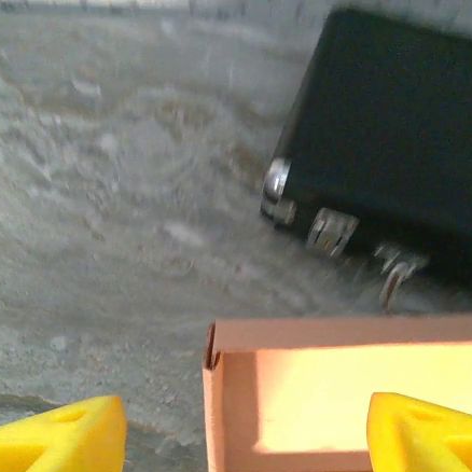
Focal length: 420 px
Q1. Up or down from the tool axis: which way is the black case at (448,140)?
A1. up

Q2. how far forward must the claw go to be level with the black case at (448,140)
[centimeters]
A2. 23

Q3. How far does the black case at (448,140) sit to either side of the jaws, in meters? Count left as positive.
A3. -0.14

